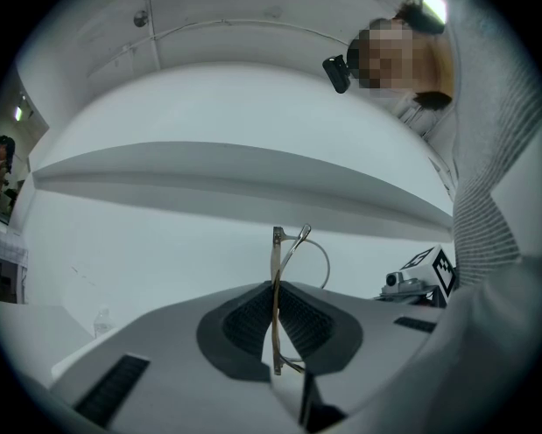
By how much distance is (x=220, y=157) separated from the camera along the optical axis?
1.166ft

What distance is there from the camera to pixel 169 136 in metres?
0.297

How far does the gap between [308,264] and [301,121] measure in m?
0.476

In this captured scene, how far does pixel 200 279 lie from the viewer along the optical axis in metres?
0.324

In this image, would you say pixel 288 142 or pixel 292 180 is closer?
pixel 288 142

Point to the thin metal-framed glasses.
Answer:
(277,255)

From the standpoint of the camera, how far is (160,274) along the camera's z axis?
1.004 ft

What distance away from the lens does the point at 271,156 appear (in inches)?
13.42

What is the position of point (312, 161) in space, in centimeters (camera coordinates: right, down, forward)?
(11.4, -15.5, 34.2)

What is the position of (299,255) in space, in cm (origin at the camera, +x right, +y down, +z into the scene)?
(8.6, 12.0, 39.2)

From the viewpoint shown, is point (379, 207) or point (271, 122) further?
point (379, 207)

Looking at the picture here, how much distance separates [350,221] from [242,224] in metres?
0.403

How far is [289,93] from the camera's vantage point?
456 mm

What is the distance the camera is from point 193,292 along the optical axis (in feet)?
1.004

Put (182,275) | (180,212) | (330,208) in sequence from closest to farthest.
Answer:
(182,275) < (180,212) < (330,208)

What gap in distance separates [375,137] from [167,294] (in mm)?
956

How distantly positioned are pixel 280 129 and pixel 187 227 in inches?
16.12

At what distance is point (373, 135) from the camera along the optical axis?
44.2 cm
